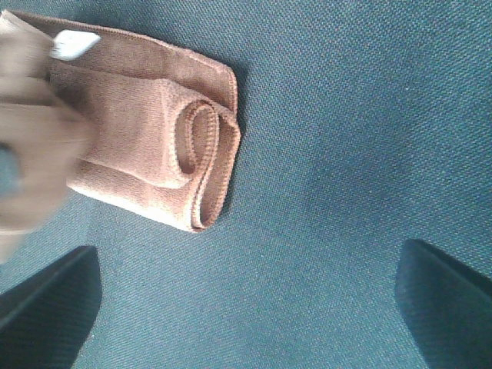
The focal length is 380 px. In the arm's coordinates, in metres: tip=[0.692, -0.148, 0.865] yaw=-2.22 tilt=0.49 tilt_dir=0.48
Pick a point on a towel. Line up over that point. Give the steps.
Towel: pixel (159, 101)
Spot straight below the gripper: (325, 198)
Offset right in the image ≈ -0.086 m
Offset up in the image ≈ 0.054 m
Image right, in the arm's axes = (cos(yaw), sin(yaw)) = (cos(-2.22), sin(-2.22)) = (-0.605, -0.797)
Image up, in the arm's axes = (-sin(yaw), cos(yaw)) = (0.797, -0.605)
Move = offset right × image right + offset up × image up = -0.086 × (-0.605, -0.797) + 0.054 × (0.797, -0.605) = (0.095, 0.036) m
Goal = tip + move = (0.692, -0.148) + (0.095, 0.036) = (0.787, -0.112) m
Length of the move = √(0.095² + 0.036²) = 0.102 m
Lined up already (within 0.02 m)? 0.102 ≥ 0.02, so no
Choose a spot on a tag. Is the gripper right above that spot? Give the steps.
Tag: pixel (75, 42)
Spot straight below the gripper: (325, 198)
Offset right in the image ≈ -0.160 m
Offset up in the image ≈ 0.090 m
Image right, in the arm's axes = (cos(yaw), sin(yaw)) = (cos(-2.22), sin(-2.22)) = (-0.605, -0.797)
Image up, in the arm's axes = (-sin(yaw), cos(yaw)) = (0.797, -0.605)
Move = offset right × image right + offset up × image up = -0.160 × (-0.605, -0.797) + 0.090 × (0.797, -0.605) = (0.169, 0.073) m
Goal = tip + move = (0.692, -0.148) + (0.169, 0.073) = (0.861, -0.075) m
Length of the move = √(0.169² + 0.073²) = 0.184 m
Lined up (within 0.02 m)? 0.184 ≥ 0.02, so no
